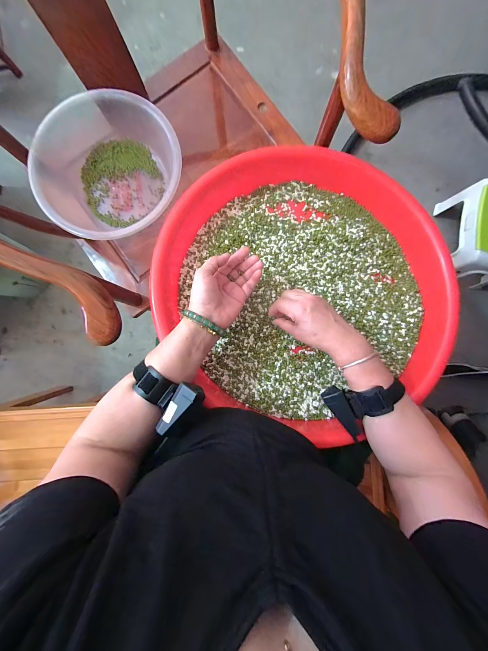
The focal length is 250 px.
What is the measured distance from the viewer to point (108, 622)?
130mm

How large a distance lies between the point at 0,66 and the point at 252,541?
1.655 metres

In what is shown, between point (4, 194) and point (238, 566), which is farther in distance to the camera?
point (4, 194)

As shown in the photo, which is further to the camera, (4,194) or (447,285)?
(4,194)

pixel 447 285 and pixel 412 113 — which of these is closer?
pixel 447 285

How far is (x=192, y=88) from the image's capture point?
598mm

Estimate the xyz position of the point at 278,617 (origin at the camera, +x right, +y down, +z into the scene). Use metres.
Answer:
(0.023, 0.192, 0.163)

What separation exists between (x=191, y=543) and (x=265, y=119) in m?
0.771

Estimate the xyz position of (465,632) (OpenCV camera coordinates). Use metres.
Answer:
(0.143, 0.199, 0.160)

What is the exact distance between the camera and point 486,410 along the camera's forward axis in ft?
2.418

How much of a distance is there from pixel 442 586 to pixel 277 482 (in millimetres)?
137

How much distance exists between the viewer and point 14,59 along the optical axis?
0.951m

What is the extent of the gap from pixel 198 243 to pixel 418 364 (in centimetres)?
46.1

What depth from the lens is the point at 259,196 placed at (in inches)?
19.92

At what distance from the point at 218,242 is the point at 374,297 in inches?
12.68

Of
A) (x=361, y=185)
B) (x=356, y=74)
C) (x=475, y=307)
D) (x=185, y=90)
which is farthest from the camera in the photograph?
(x=475, y=307)

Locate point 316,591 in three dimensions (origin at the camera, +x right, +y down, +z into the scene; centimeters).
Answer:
(4.9, 17.8, 16.5)

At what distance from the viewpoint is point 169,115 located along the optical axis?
59.5 cm

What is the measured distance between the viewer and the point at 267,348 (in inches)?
17.51

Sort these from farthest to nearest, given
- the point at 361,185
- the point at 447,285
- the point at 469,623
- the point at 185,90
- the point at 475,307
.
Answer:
the point at 475,307 → the point at 185,90 → the point at 361,185 → the point at 447,285 → the point at 469,623

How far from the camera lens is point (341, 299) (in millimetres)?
469

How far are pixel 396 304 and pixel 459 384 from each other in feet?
1.904

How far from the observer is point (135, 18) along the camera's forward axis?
3.122 ft
